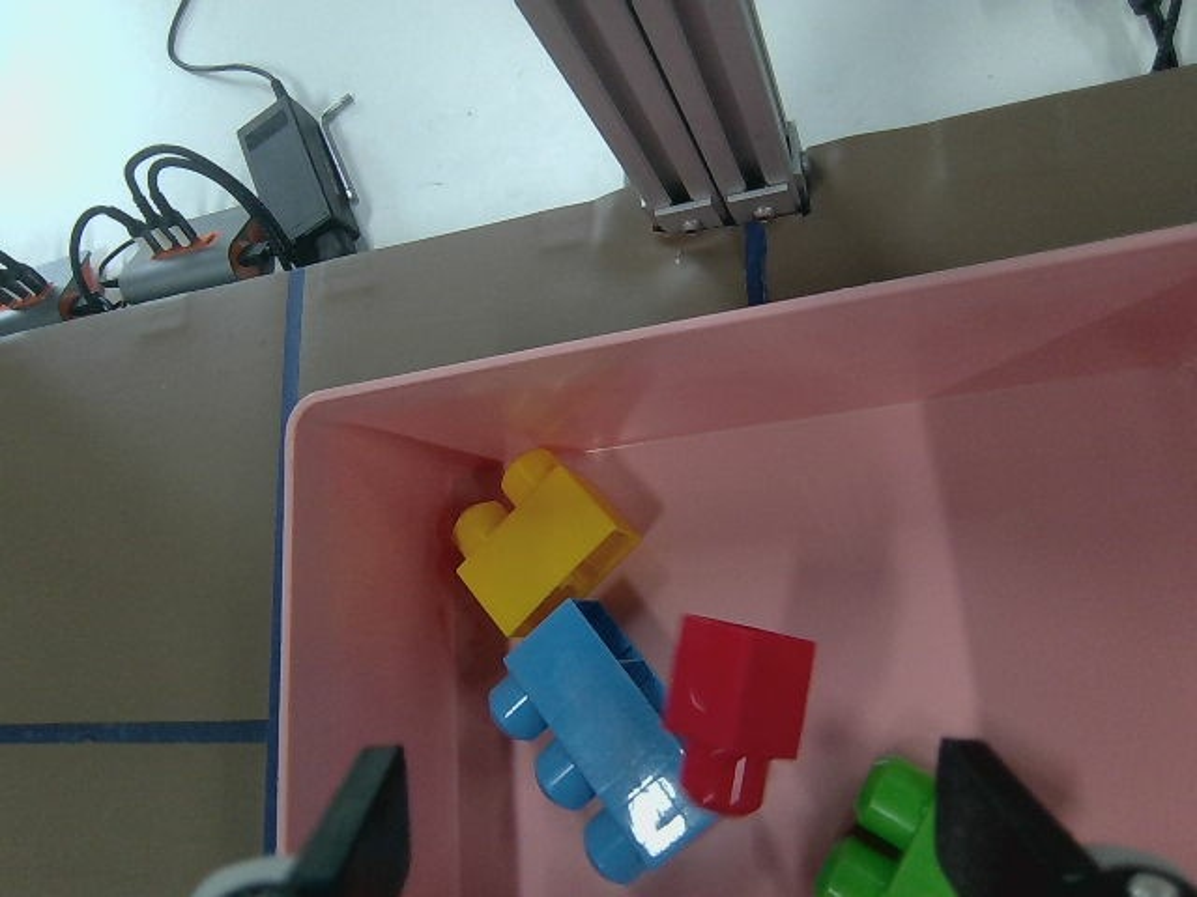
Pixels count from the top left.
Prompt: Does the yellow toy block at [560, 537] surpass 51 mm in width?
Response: Yes.

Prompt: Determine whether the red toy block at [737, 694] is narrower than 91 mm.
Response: Yes.

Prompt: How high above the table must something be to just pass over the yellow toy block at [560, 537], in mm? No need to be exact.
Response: Its top is 35 mm up.

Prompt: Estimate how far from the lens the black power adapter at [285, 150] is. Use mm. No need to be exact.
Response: 559 mm, roughly.

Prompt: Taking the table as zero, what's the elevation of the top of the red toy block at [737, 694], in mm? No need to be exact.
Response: Its top is 101 mm up.

